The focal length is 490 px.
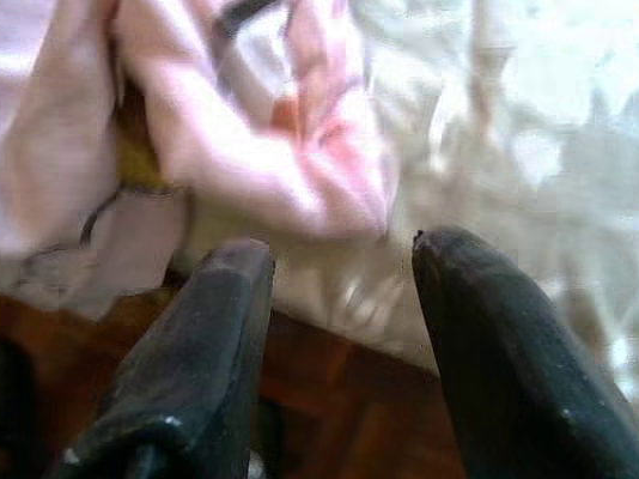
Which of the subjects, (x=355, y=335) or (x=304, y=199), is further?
(x=355, y=335)

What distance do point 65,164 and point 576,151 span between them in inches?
9.30

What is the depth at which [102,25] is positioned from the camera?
170 mm

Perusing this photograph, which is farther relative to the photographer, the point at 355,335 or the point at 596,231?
the point at 355,335

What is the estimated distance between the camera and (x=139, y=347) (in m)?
0.06

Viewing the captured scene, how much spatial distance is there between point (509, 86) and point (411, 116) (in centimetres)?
5.4

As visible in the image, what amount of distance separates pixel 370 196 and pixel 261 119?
0.06 meters

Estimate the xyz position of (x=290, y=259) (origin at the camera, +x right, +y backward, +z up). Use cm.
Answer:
(-1.6, -25.2, -1.0)

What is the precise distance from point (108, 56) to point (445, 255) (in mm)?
155

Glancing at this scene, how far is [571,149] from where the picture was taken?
23.8cm

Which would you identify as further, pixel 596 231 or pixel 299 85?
pixel 596 231

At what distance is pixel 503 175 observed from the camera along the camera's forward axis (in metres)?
0.24

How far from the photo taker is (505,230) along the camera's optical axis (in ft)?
0.78

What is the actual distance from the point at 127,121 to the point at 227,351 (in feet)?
0.55

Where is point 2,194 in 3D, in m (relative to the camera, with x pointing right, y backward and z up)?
(-0.126, -0.188, 0.018)

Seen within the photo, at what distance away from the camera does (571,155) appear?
0.781 feet

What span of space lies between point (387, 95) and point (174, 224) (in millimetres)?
127

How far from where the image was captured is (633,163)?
0.24 meters

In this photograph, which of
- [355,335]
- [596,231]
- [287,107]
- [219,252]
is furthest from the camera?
[355,335]

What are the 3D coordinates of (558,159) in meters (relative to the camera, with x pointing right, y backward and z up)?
(0.121, -0.238, 0.040)

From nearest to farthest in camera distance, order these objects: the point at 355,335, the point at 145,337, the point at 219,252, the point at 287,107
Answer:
the point at 145,337
the point at 219,252
the point at 287,107
the point at 355,335

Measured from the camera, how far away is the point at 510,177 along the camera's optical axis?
237 mm

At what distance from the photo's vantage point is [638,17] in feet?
0.80
